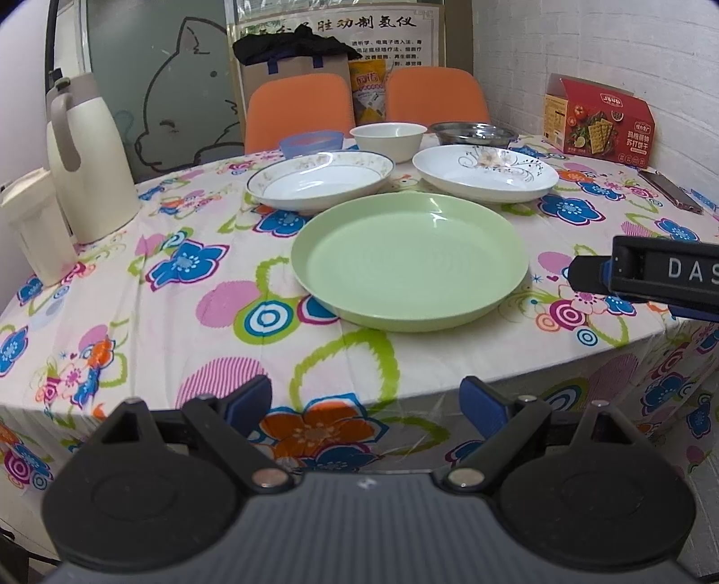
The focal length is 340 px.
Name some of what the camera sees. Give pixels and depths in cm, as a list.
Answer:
- gold-rimmed plate [321,184]: 40.4 cm
- white bowl [388,141]: 42.3 cm
- floral plate [485,173]: 40.9 cm
- tabletop [188,324]: 22.0 cm
- cracker box [597,119]: 46.7 cm

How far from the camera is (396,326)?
0.191 meters

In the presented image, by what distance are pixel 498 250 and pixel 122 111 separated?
6.191 feet

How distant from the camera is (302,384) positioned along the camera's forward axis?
17.7 cm

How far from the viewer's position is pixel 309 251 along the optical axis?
0.271 meters

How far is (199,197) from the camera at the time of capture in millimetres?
436

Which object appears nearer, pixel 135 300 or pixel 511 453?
pixel 511 453

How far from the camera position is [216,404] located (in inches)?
3.71

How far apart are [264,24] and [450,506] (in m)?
1.652

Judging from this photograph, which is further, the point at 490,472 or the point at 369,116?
the point at 369,116

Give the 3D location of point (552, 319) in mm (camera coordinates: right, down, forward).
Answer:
(121, 14, 201)

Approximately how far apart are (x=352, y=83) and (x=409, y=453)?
4.678 feet

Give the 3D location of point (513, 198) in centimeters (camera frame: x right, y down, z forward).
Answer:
(14.2, -10.0, 30.2)

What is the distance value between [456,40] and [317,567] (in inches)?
67.55

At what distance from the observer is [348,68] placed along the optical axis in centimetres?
109.5

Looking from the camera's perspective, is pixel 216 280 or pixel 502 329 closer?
pixel 502 329

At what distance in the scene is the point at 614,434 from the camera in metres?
0.069

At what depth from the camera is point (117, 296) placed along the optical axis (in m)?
0.253
